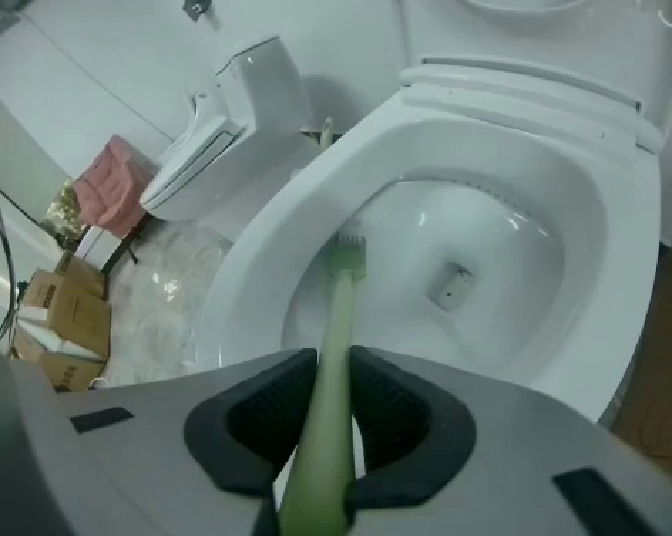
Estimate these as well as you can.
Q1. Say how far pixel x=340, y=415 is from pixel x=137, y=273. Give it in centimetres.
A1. 186.6 centimetres.

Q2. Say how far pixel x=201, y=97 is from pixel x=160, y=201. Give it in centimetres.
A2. 111.8 centimetres.

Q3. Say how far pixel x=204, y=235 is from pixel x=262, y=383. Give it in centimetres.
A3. 132.7 centimetres.

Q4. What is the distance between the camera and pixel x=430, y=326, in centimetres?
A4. 35.3 centimetres.

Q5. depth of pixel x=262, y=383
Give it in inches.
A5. 2.7 inches.

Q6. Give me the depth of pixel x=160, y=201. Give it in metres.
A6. 0.557 metres.

